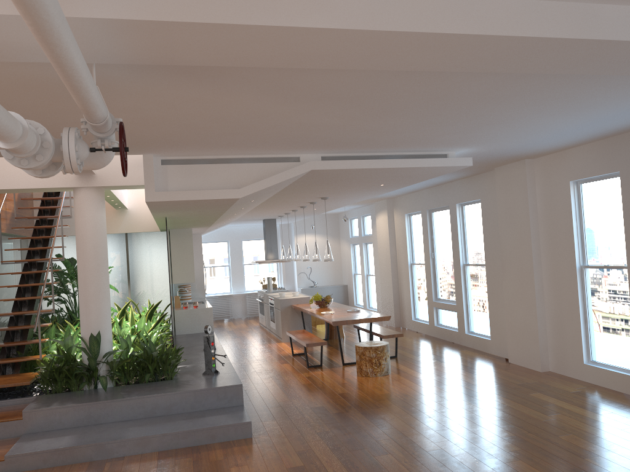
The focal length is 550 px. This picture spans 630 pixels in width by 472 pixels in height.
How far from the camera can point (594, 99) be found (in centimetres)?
409

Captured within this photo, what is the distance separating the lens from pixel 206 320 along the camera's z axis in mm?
9871

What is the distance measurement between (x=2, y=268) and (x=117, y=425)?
4275 millimetres

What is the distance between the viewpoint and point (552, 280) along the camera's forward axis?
266 inches

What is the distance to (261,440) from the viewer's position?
5.01 meters

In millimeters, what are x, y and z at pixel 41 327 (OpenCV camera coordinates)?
(-4015, 1350, 8011)

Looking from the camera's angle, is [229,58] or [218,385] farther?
[218,385]

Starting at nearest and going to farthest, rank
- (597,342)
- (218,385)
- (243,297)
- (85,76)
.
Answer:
(85,76) → (218,385) → (597,342) → (243,297)

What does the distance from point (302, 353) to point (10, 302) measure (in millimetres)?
4663

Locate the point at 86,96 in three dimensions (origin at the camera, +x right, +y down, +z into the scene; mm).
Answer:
(-900, -551, 2148)

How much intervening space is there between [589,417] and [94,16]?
519 cm

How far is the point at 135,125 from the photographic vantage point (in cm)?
398

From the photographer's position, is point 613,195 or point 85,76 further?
point 613,195

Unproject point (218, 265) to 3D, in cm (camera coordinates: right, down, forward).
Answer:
(-267, 83, 1513)

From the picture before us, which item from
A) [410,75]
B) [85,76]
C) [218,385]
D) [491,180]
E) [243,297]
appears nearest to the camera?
[85,76]

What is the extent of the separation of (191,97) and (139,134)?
1091 mm

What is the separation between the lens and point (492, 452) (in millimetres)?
4385

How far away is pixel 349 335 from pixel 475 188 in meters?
4.01

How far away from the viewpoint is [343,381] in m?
7.04

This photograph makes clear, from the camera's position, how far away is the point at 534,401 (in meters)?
5.69

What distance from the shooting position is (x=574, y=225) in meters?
6.37

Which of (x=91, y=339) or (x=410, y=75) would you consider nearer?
(x=410, y=75)

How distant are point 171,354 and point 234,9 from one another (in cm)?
490
